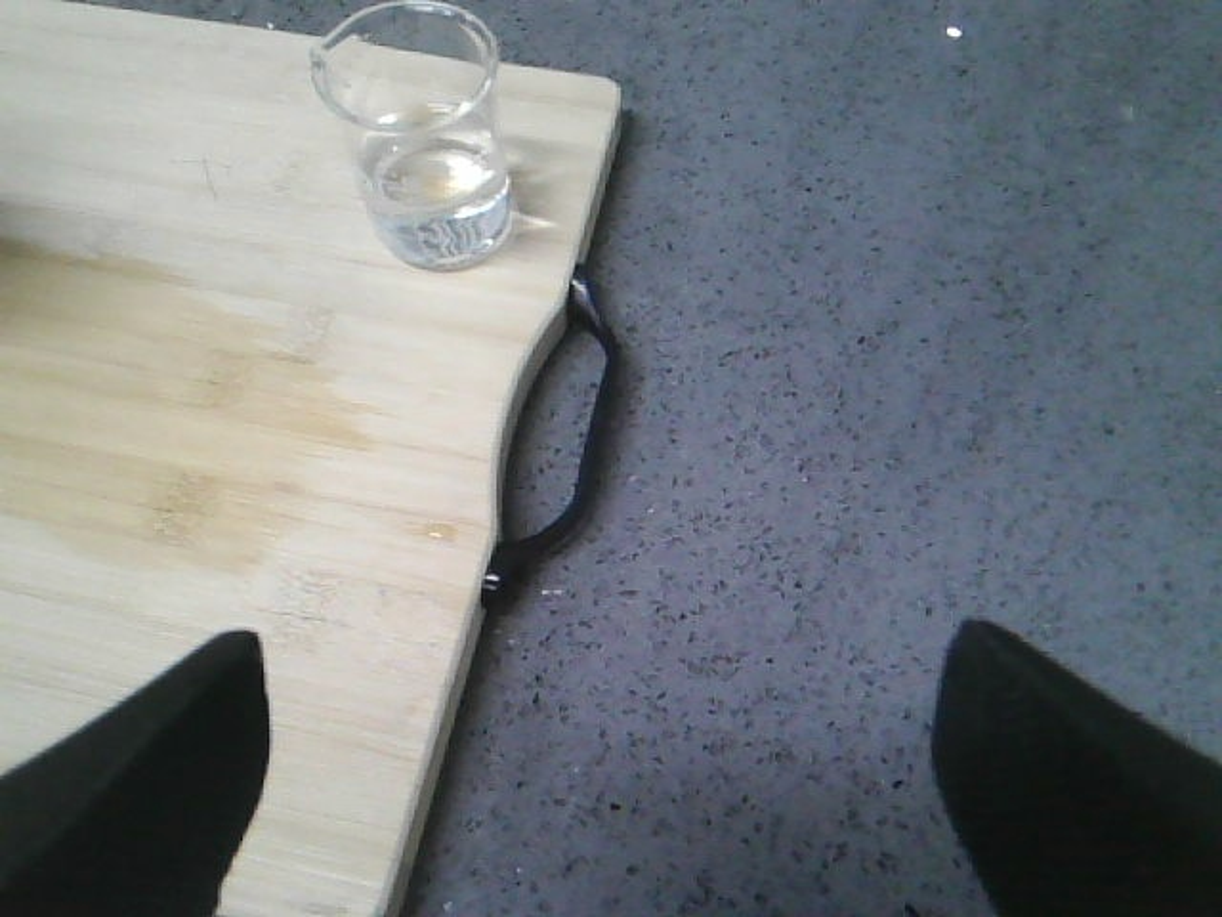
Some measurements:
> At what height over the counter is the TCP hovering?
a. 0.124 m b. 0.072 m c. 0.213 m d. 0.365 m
a. 0.124 m
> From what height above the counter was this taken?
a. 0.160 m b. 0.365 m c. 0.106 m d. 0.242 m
d. 0.242 m
